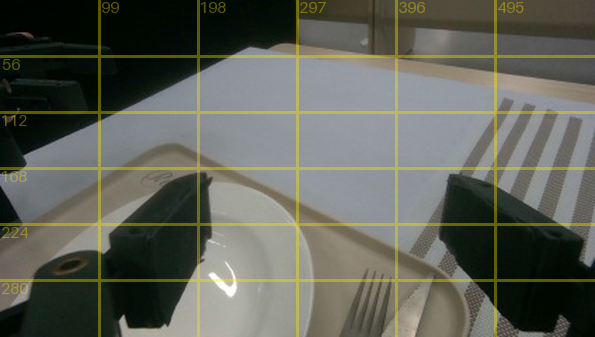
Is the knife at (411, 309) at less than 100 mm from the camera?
nope
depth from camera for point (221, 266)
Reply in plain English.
The camera is separated from point (221, 266) by 254 mm.
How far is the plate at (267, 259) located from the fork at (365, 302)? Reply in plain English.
The direct distance between the plate at (267, 259) and the fork at (365, 302) works out to 80 mm.
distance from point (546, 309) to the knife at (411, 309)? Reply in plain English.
Point (546, 309) and the knife at (411, 309) sit about 153 mm from each other.
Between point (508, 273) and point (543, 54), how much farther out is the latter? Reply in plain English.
From the camera, point (543, 54) is more distant than point (508, 273) by 1286 mm.
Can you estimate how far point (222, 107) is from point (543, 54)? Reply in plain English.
The straight-line distance between point (543, 54) and point (222, 107) is 1561 mm.
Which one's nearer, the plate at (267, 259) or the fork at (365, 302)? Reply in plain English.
From the camera's viewpoint, the closer of the plate at (267, 259) and the fork at (365, 302) is the fork.
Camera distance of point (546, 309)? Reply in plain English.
The distance from the camera to point (546, 309) is 65 mm.
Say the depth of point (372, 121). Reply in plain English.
Seen from the camera, point (372, 121) lies at a depth of 395 mm.
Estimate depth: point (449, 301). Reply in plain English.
The distance between the camera and point (449, 301) comes out to 206 mm.
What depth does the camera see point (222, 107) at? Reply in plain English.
The estimated depth of point (222, 107) from the camera is 479 mm.
